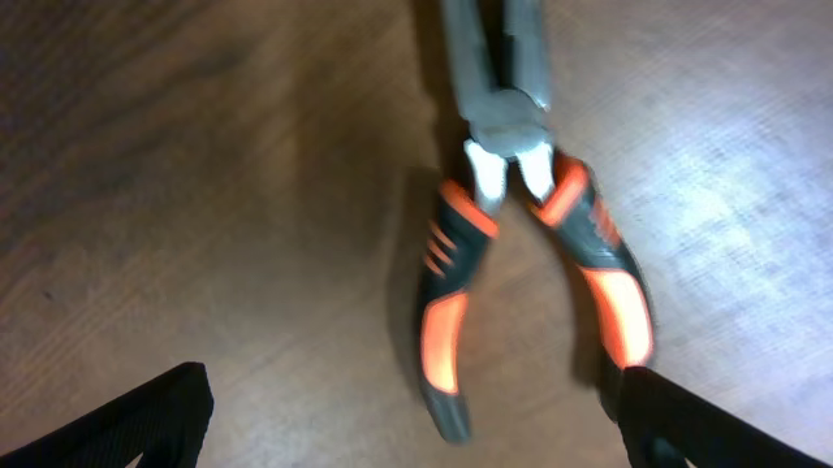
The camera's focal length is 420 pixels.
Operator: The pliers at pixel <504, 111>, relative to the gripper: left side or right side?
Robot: right
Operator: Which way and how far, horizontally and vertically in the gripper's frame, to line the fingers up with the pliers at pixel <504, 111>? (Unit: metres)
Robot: 0.02 right, then 0.06 up
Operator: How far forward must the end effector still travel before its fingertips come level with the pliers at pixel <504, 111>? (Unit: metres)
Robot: 0.04
